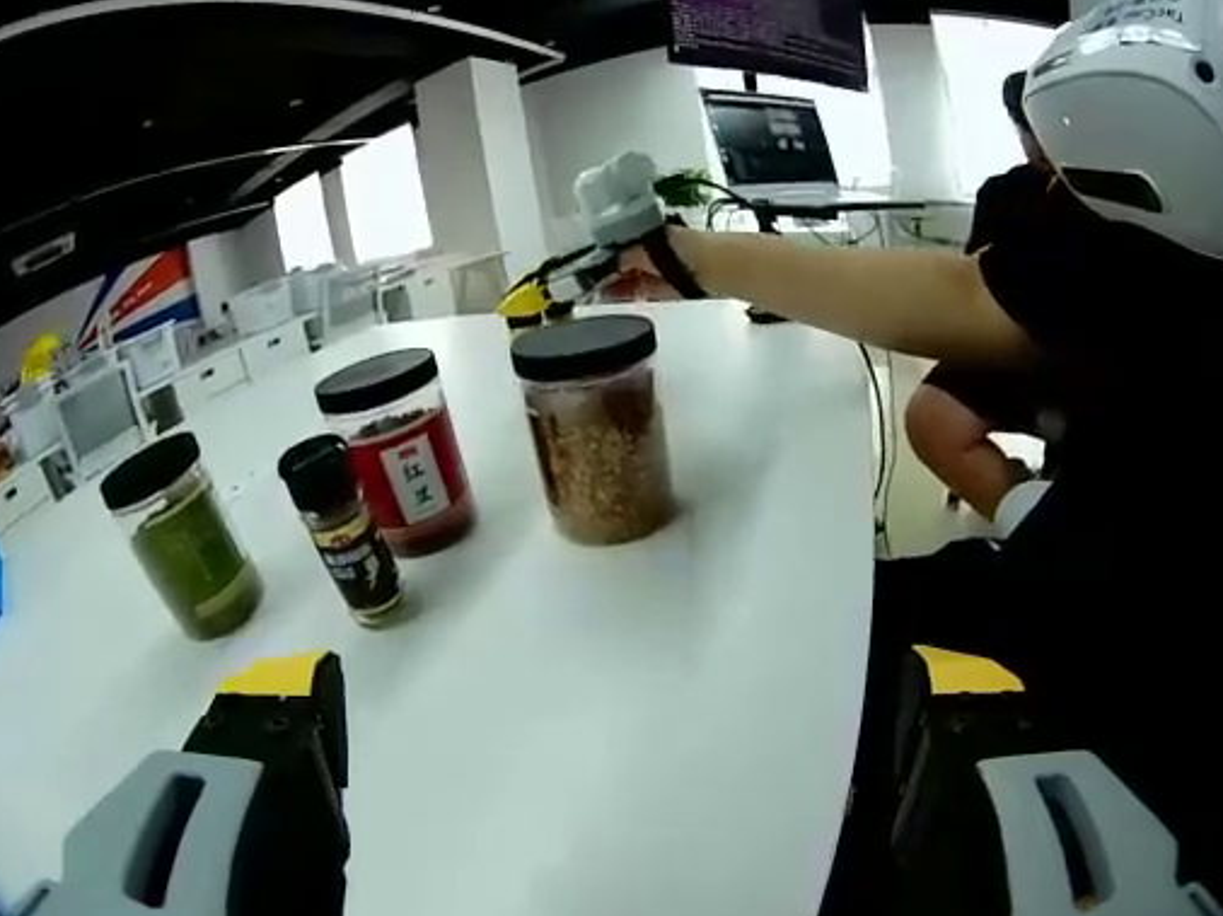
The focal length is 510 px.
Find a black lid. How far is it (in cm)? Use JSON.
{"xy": [588, 346], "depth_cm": 26.7}
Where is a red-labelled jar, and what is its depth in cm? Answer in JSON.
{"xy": [385, 404], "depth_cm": 27.7}
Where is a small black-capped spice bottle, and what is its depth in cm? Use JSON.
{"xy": [315, 467], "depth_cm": 21.5}
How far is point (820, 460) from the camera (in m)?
0.35
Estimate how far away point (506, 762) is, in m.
0.17
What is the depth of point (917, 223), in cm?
382.5
